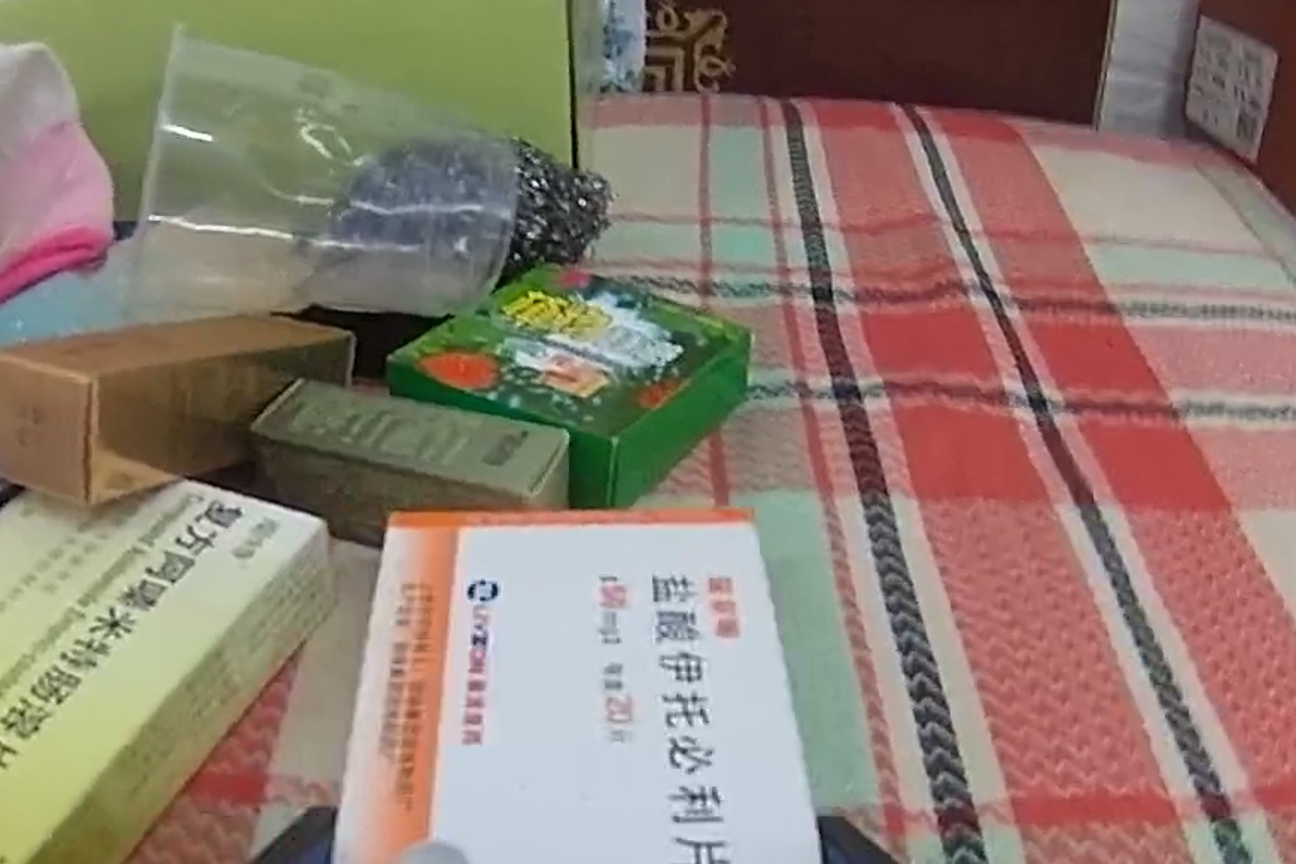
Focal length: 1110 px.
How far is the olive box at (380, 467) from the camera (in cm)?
22.3
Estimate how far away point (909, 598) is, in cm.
20.8
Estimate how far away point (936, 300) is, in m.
0.296
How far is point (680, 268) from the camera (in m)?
0.311
